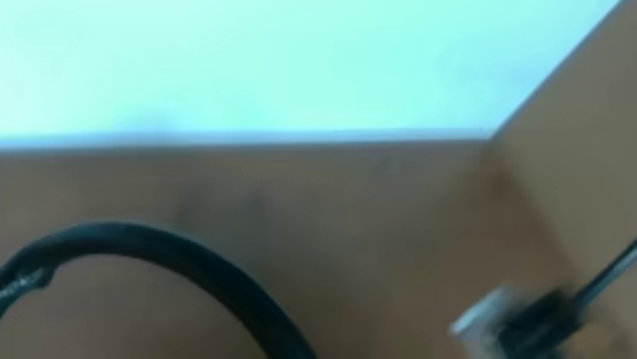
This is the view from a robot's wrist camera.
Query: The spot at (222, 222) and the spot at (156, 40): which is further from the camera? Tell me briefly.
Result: I'd go with the spot at (222, 222).
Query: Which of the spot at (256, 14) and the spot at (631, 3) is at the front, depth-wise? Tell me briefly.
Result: The nearer one is the spot at (256, 14).
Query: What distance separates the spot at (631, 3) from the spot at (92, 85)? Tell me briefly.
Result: Best guess: 26.1 inches.
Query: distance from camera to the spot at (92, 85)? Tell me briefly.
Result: Depth: 24.2 inches.
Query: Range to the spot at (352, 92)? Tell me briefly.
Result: 31.9 inches, roughly.
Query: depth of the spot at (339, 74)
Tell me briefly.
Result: Roughly 30.2 inches from the viewpoint.
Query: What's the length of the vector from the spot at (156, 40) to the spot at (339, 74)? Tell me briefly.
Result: It's about 8.8 inches.
